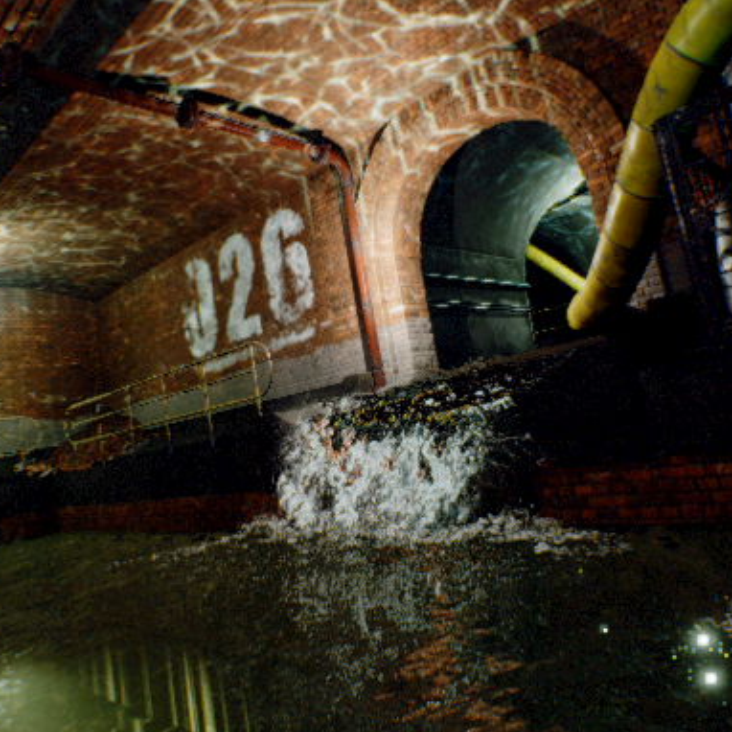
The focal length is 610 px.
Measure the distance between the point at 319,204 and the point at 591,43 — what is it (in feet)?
16.5

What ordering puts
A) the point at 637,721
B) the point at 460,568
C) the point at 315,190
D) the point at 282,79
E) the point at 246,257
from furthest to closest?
1. the point at 246,257
2. the point at 315,190
3. the point at 282,79
4. the point at 460,568
5. the point at 637,721

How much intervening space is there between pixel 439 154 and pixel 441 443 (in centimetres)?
488

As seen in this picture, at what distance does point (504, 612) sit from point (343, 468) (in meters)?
2.27

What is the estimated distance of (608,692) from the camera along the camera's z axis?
5.23 m

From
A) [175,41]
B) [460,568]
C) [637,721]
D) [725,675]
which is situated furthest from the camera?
[175,41]

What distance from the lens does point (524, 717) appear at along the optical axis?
19.7ft

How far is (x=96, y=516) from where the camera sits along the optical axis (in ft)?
39.3

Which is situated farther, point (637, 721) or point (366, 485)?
point (366, 485)

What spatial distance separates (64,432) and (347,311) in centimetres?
953

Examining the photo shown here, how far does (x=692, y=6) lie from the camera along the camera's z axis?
3.57m

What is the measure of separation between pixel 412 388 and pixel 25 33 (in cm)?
647

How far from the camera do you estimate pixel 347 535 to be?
7269 millimetres

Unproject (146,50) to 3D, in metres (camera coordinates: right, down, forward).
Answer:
(-2.53, -3.64, 6.89)

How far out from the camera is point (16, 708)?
39.8ft

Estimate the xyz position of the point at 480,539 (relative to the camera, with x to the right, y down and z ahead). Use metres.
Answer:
(1.15, 1.72, 6.25)

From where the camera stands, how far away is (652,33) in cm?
675

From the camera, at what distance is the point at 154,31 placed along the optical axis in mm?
6560

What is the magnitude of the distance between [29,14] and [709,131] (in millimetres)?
7129

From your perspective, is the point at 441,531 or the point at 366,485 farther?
the point at 366,485

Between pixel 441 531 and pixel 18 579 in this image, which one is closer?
pixel 441 531

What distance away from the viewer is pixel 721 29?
3.52 meters

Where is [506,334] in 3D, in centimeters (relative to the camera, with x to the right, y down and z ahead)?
(300, -70, 1302)
